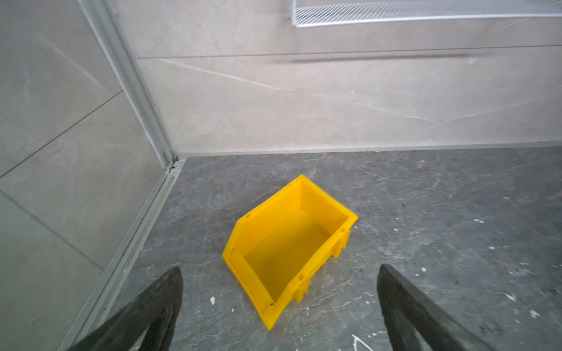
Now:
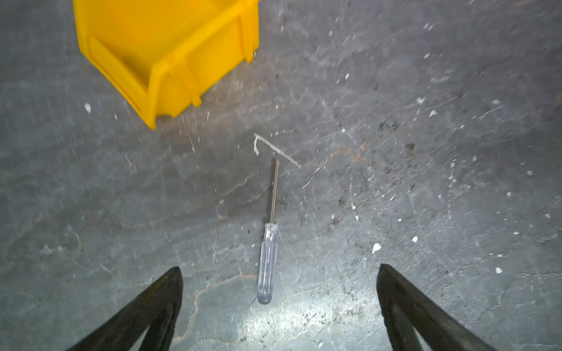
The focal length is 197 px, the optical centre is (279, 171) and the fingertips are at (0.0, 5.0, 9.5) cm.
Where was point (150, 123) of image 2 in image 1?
[270, 326]
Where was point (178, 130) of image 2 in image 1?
[283, 327]
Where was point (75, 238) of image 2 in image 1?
out of view
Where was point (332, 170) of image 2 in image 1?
out of view
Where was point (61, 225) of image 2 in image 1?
out of view
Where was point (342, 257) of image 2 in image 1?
out of view
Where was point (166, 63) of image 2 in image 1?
[297, 280]
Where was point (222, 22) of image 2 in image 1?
[331, 244]
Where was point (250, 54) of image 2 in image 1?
[338, 253]
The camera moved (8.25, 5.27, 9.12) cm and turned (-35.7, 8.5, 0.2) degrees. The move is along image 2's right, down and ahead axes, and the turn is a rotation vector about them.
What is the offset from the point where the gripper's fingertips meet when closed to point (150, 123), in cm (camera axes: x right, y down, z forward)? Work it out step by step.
Same point in image 1: (270, 326)
Lens distortion: small
Without the rotation = (270, 326) rotated by (35.7, -8.5, -0.2) degrees = (245, 180)
Disparity in x = 245 - 150 = 95 px
Pixels from centre = 245 - 279 = -34 px
Depth = (focal length * move right - pixels from centre * move ahead) / disparity = (197 * 8.25 - (-34) * 9.12) / 95 = (1625.25 - (-310.08)) / 95 = 1935.33 / 95 = 20.4 cm
Right of the camera ~ -13.4 cm
Down from the camera ~ -4.7 cm
From the fingertips = (right, down, depth) - fingertips = (-13.4, -4.7, 20.4) - (0.0, 5.0, 9.5) = (-13.4, -9.7, 10.9) cm
Would closing now pinch that exact spot? no
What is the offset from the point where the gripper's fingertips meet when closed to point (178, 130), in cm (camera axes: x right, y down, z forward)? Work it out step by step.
Same point in image 1: (283, 327)
Lens distortion: small
Without the rotation = (283, 327) rotated by (35.7, -8.5, -0.2) degrees = (255, 181)
Disparity in x = 255 - 178 = 77 px
Pixels from centre = 255 - 279 = -24 px
Depth = (focal length * move right - pixels from centre * move ahead) / disparity = (197 * 8.25 - (-24) * 9.12) / 77 = (1625.25 - (-218.88)) / 77 = 1844.13 / 77 = 23.9 cm
Right of the camera ~ -12.3 cm
Down from the camera ~ -4.6 cm
From the fingertips = (right, down, depth) - fingertips = (-12.3, -4.6, 23.9) - (0.0, 5.0, 9.5) = (-12.3, -9.6, 14.4) cm
Would closing now pinch that exact spot? no
